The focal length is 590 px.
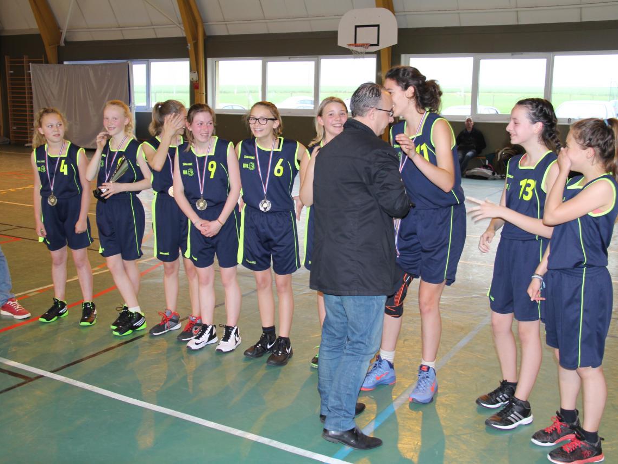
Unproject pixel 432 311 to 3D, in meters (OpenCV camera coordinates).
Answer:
(0.73, 0.47, 3.46)

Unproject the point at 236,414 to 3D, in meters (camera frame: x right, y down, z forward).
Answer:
(-0.41, 1.04, 3.33)

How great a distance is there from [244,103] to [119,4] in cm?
534

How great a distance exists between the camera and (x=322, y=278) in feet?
9.06

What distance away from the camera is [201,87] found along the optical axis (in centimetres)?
1873

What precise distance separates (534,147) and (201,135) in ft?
7.06

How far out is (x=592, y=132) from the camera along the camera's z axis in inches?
108

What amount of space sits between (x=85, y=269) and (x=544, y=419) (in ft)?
11.7

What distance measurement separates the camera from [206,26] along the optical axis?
18.6 meters

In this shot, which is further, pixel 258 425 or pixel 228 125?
pixel 228 125

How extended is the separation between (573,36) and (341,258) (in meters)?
14.3

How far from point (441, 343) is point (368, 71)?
1391 cm

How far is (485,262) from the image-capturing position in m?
6.90

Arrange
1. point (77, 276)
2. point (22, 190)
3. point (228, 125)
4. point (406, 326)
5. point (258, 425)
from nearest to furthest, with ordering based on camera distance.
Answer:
1. point (258, 425)
2. point (406, 326)
3. point (77, 276)
4. point (22, 190)
5. point (228, 125)

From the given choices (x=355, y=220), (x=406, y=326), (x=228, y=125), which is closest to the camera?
(x=355, y=220)

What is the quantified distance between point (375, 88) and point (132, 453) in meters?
2.14

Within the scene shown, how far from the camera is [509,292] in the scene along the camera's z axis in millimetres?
3200

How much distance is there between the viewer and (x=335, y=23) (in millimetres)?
16867

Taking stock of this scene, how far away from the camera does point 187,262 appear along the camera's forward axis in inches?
181

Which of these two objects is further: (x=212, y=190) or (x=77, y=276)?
(x=77, y=276)

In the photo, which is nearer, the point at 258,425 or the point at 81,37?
the point at 258,425

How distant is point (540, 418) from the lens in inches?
132

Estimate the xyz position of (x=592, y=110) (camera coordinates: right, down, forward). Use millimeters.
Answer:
(7099, -3047, 14789)
